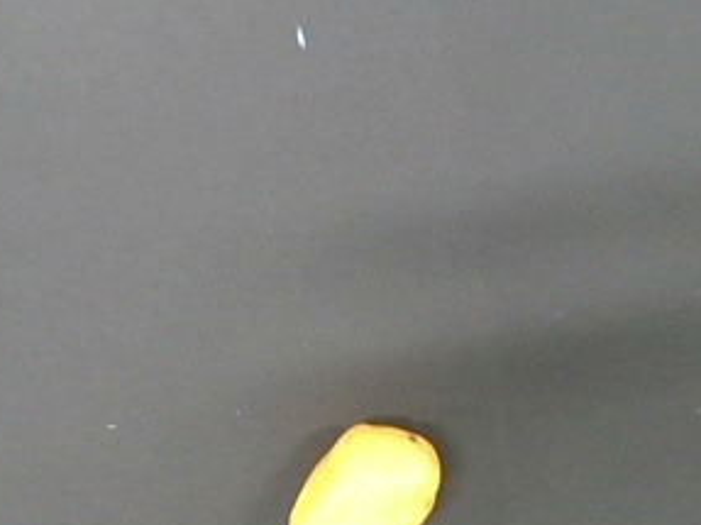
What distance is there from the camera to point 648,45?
17.95 inches

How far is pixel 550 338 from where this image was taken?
1.604ft

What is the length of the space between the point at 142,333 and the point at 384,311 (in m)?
0.12

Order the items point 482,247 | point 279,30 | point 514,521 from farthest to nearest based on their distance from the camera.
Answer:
point 514,521, point 482,247, point 279,30

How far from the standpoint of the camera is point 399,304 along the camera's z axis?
0.48m

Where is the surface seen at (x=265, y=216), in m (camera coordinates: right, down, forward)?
(-0.042, -0.022, 0.464)

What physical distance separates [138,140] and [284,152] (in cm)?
7.0

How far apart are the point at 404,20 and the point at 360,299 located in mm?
136

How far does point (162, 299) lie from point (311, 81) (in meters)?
0.13

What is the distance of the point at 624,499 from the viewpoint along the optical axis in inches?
20.24

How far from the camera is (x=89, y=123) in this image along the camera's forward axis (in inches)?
17.60

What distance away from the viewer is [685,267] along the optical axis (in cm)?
48.4

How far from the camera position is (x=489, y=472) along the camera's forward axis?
1.660 ft

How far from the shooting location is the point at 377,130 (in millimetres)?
457

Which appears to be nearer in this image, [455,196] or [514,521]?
[455,196]

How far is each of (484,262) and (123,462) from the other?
0.21 m

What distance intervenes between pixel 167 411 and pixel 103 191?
4.67 inches

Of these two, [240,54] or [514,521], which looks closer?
[240,54]

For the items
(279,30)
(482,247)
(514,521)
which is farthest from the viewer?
(514,521)

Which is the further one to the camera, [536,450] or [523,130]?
[536,450]

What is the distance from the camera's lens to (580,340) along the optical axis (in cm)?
49.0

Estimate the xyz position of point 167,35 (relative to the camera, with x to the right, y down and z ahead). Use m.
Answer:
(-0.086, -0.106, 0.440)

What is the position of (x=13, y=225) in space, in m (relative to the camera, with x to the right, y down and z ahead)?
(-0.166, -0.018, 0.457)
